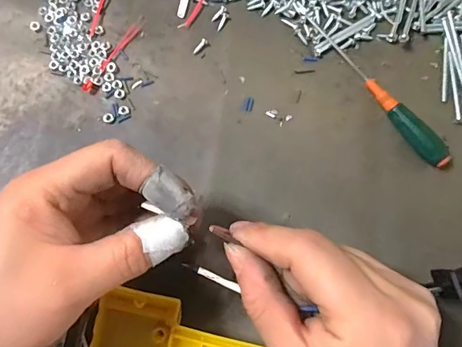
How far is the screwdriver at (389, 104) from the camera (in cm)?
29.9
